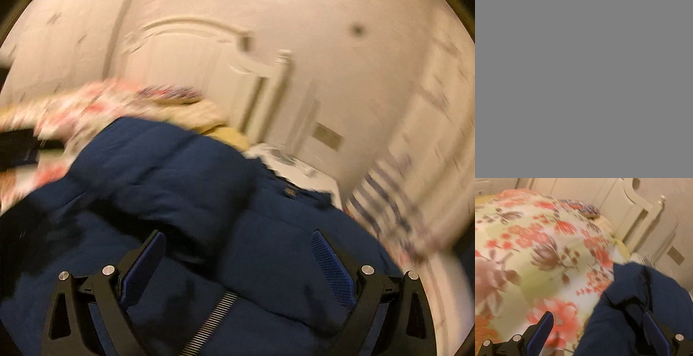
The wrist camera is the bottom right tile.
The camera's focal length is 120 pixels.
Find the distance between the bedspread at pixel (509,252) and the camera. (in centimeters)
14.8cm
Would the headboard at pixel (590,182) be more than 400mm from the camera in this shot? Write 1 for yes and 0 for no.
1
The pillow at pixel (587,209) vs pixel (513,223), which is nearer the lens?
Pixel (513,223)
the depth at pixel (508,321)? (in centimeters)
11.1cm
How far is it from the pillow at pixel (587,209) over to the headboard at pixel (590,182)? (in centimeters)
41.6cm
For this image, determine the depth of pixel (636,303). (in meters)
0.159m
